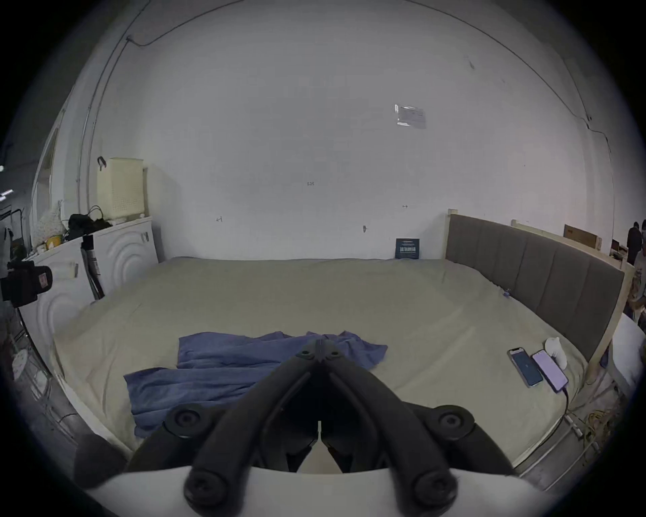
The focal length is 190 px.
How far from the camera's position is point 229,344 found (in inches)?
17.14

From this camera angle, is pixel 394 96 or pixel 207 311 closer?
pixel 207 311

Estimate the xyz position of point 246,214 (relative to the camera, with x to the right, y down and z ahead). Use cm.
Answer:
(-50.2, -28.8, 116.8)

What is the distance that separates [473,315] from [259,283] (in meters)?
0.856

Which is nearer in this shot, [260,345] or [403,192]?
[260,345]

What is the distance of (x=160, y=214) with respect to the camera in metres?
1.159

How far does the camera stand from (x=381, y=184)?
1106mm

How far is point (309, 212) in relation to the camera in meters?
1.162

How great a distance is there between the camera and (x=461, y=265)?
0.918 meters

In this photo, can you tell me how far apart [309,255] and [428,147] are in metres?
1.096

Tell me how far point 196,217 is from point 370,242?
1243 millimetres

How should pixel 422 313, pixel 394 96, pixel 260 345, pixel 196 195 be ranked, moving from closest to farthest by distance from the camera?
pixel 260 345, pixel 422 313, pixel 394 96, pixel 196 195

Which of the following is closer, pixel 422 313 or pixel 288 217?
pixel 422 313

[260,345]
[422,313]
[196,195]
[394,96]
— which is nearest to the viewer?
[260,345]

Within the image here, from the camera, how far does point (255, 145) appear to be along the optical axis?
3.398 ft

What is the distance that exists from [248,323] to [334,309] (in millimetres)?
280

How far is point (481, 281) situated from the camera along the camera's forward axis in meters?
0.680

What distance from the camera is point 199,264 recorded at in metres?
1.057

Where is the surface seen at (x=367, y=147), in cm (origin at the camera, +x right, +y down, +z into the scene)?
(27.8, -69.0, 103.8)

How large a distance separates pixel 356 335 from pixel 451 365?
0.265 metres

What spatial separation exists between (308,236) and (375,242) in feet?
1.448

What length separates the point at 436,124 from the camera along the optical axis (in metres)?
0.956

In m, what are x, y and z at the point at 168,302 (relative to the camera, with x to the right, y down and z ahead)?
(-0.625, 0.176, 0.597)
